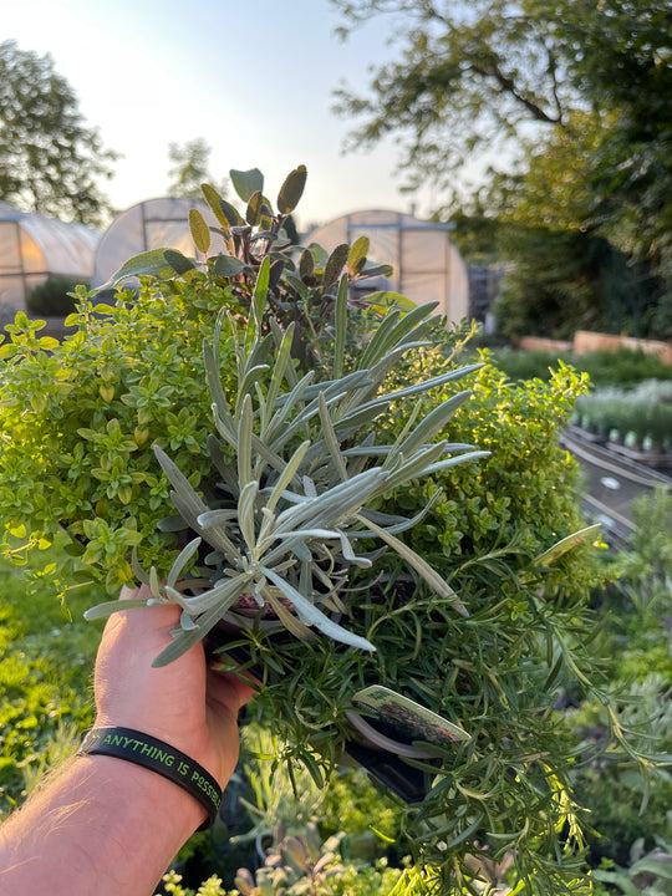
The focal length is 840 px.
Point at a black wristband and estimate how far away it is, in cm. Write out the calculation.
Pixel: (157, 763)
Edge pixels: (92, 729), (220, 797)
Size in pixels = √((220 - 92)² + (797 - 729)²) = 145 px
Real size ≈ 6.9 cm
Distance from the camera = focal length × real size / size in pixels = 840 × 6.9 / 145 = 40.0 cm
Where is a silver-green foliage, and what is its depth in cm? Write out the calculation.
Pixel: (301, 478)
Edge pixels: (167, 661), (395, 310)
Size in pixels = √((395 - 167)² + (661 - 310)²) = 419 px
Real size ≈ 18.0 cm
Distance from the camera = focal length × real size / size in pixels = 840 × 18.0 / 419 = 36.1 cm
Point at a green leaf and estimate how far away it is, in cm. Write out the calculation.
Pixel: (315, 614)
Edge pixels: (259, 570), (373, 650)
Size in pixels = √((373 - 259)² + (650 - 570)²) = 139 px
Real size ≈ 5.4 cm
Distance from the camera = focal length × real size / size in pixels = 840 × 5.4 / 139 = 32.6 cm
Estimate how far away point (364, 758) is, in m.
0.42
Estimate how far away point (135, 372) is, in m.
0.39
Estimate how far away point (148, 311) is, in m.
0.42
